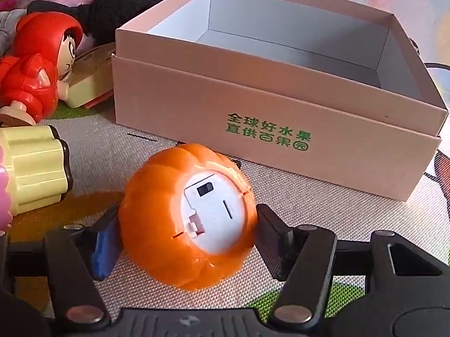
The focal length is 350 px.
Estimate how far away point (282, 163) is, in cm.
20.3
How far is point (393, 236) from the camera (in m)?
0.083
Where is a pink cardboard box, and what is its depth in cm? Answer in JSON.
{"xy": [283, 77], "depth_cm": 17.5}
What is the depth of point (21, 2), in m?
0.279
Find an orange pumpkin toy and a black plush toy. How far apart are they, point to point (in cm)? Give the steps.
Orange pumpkin toy: pixel (188, 216), depth ≈ 11.2 cm
Black plush toy: pixel (119, 3), depth ≈ 25.7 cm
Difference in the image plane ≈ 13.6 cm
Depth difference = 25.7 - 11.2 = 14.5 cm
Distance = √(difference in the image plane² + depth difference²) = √(13.6² + 14.5²) = 19.9 cm
